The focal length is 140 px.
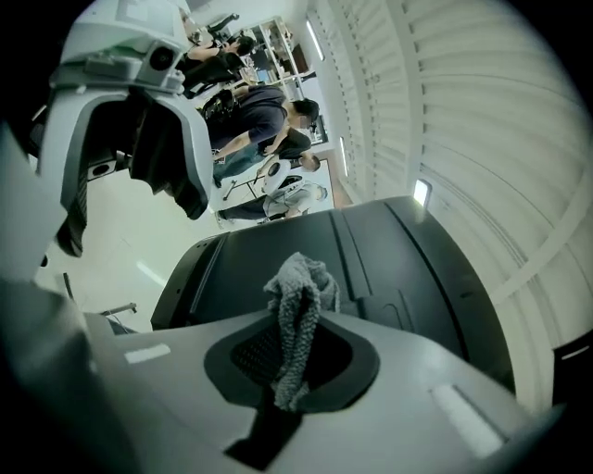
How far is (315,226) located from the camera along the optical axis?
1.058ft

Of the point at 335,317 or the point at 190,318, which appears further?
the point at 190,318

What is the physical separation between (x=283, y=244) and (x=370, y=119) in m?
3.539

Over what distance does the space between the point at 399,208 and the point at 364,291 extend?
0.245m

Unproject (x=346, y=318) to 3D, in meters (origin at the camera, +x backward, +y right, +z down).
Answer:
(-0.078, 0.032, 0.052)

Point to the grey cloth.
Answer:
(299, 297)

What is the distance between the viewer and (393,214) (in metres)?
0.288

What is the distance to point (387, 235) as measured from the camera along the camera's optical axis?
0.813 feet

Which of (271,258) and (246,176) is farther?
(246,176)

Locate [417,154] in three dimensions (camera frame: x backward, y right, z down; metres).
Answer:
(-1.347, 1.592, -1.093)

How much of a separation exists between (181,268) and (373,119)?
360.7 centimetres

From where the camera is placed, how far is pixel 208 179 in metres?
0.075

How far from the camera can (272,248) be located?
1.020ft

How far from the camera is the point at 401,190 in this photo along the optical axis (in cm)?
206.3

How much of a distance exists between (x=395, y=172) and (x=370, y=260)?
280.6 centimetres

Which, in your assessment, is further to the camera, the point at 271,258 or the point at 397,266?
the point at 271,258

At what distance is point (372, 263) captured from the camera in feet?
0.705

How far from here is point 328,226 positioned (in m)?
0.310
